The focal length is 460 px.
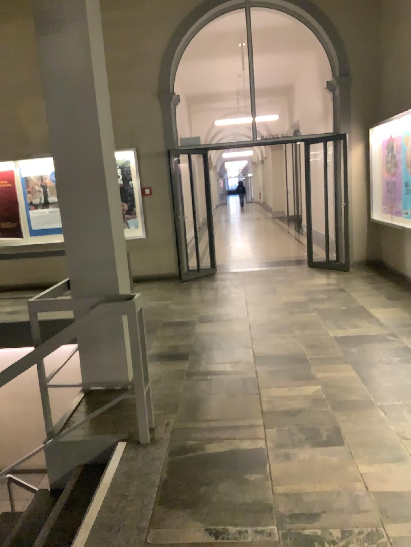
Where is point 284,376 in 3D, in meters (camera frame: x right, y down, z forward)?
(0.63, 0.85, 3.57)

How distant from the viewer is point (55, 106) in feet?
10.7

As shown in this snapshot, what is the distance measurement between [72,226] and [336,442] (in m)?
2.32

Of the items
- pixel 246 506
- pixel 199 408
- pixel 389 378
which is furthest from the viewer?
pixel 389 378

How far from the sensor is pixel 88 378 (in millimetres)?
3527

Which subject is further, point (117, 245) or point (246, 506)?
point (117, 245)

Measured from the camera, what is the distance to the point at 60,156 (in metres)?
3.31

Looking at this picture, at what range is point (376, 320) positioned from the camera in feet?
15.5

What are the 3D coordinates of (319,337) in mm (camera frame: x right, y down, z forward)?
(1092, 671, 4363)

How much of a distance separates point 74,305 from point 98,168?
3.58ft

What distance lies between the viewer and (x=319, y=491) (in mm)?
2229

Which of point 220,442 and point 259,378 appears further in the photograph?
point 259,378

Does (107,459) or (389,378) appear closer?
(107,459)

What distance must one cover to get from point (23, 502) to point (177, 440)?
3.63 feet

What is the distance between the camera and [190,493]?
2.30 metres

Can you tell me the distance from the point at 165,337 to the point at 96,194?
1.82 m

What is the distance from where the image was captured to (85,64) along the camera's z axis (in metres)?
3.22

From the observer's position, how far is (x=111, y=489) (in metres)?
2.38

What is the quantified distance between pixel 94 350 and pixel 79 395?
0.34m

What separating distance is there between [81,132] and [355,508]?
9.43 feet

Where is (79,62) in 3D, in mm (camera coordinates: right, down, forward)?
(-879, -1444, 3205)

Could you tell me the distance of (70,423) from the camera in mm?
3135

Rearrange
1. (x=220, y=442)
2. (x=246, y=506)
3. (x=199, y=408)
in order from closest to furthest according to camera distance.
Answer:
(x=246, y=506) → (x=220, y=442) → (x=199, y=408)
